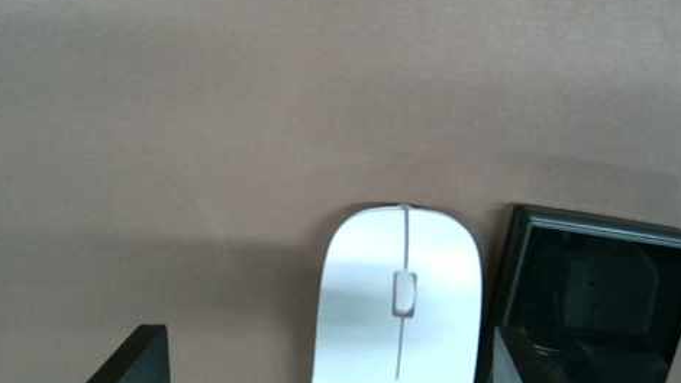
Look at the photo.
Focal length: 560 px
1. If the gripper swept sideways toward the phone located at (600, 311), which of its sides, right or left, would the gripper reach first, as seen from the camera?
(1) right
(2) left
2
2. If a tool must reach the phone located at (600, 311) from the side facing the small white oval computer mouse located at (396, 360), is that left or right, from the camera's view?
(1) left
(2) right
1
